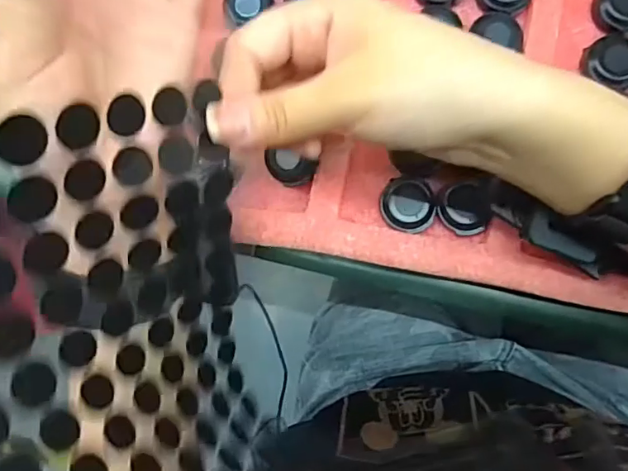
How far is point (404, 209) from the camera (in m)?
0.278
